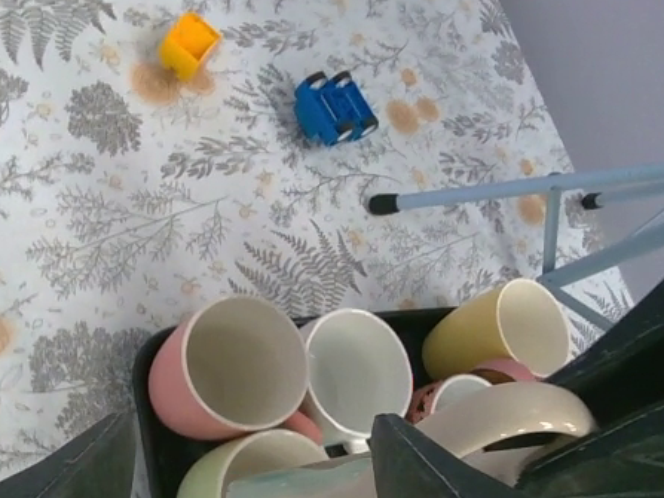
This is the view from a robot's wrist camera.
**Question:** If the white mug at <357, 354> were mistakenly moved to exactly where the pink mug at <229, 375> is, would it shift to the right or left?
**Answer:** Left.

**Question:** If you cropped inward from the left edge of this photo, which would be cut off first, the pink mug at <229, 375> or the white mug at <357, 354>?
**Answer:** The pink mug.

